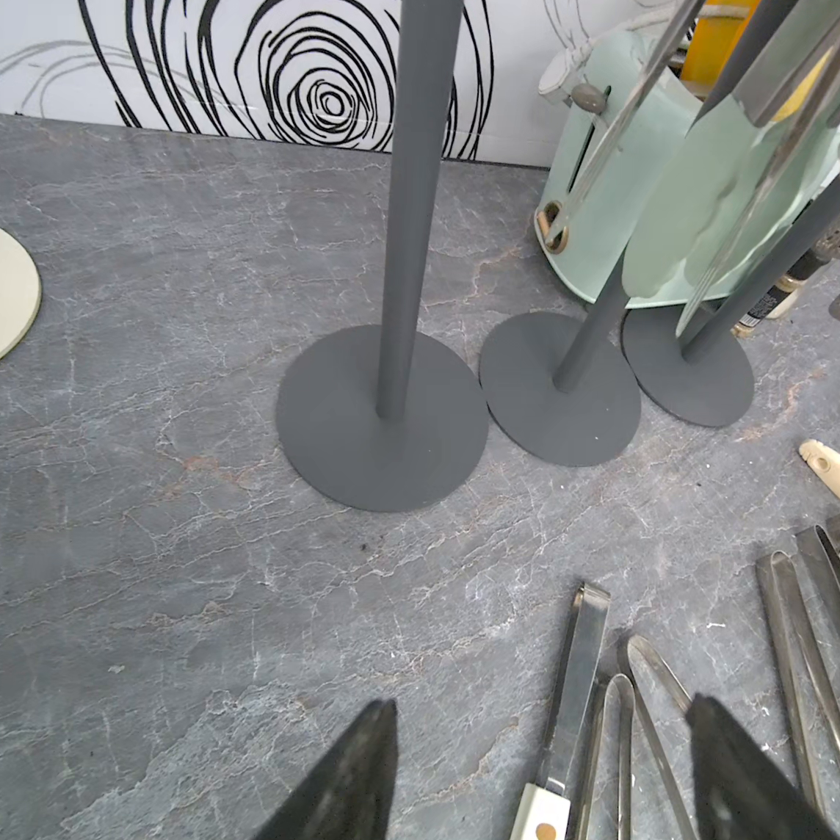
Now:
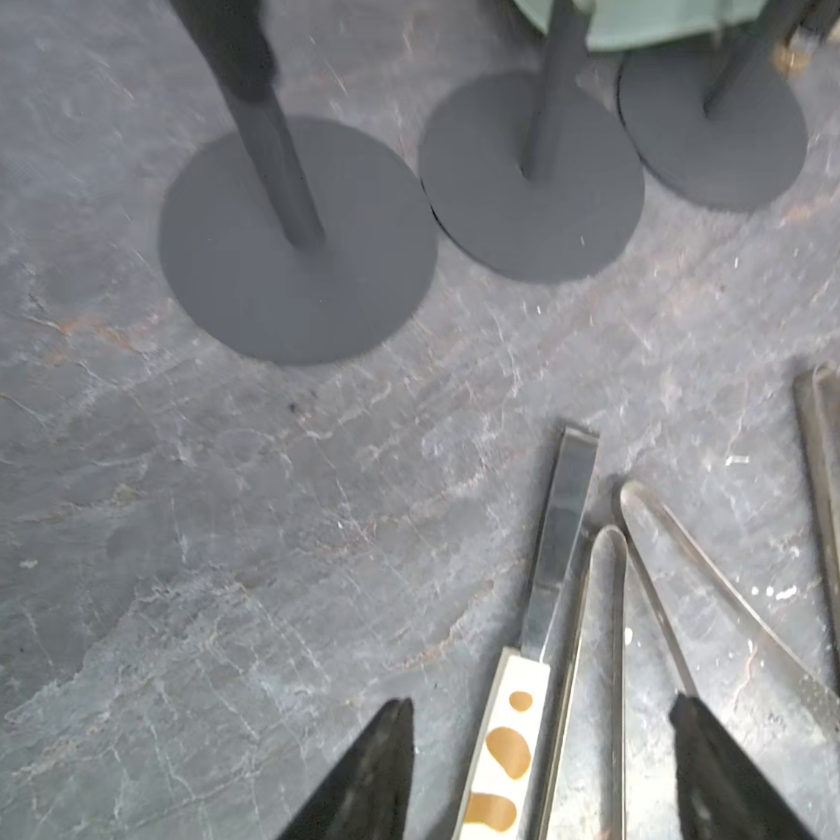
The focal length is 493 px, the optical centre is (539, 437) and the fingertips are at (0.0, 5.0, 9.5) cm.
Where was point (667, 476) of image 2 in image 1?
[662, 634]
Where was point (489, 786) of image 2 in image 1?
out of view
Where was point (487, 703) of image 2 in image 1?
[512, 837]
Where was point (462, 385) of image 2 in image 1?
[500, 541]
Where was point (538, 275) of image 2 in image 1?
[563, 460]
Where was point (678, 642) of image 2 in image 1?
[677, 788]
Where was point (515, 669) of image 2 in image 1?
[541, 801]
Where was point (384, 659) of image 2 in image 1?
[420, 788]
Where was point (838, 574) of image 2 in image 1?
[801, 734]
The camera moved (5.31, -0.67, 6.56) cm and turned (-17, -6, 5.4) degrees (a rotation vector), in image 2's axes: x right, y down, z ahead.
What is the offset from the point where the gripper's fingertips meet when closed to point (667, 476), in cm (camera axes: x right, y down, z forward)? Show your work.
Same point in image 1: (662, 634)
Lens distortion: small
Without the rotation = (662, 634) rotated by (17, 6, -5.4) degrees = (719, 468)
Shift in x = 719 - 667 = 52 px
Pixels from centre = 719 - 539 = 180 px
Depth = (focal length * move right - pixels from centre * move ahead) / shift = (493 * 5.31 - 180 * 6.56) / 52 = (2617.83 - 1180.8) / 52 = 1437.03 / 52 = 27.6 cm
Right of the camera: about 7.2 cm
Down from the camera: about 2.0 cm
From the fingertips = (right, down, depth) - fingertips = (7.2, 2.0, 27.6) - (0.0, 5.0, 9.5) = (7.2, -3.0, 18.1) cm
Between the fingers? no
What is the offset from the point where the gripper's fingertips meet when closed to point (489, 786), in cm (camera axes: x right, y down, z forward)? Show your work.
Same point in image 1: out of view, so can't triangulate
Estimated depth: about 21.1 cm
Right of the camera: about -2.2 cm
Down from the camera: about 14.0 cm
From the fingertips = (right, down, depth) - fingertips = (-2.2, 14.0, 21.1) - (0.0, 5.0, 9.5) = (-2.2, 9.0, 11.6) cm
Between the fingers? no
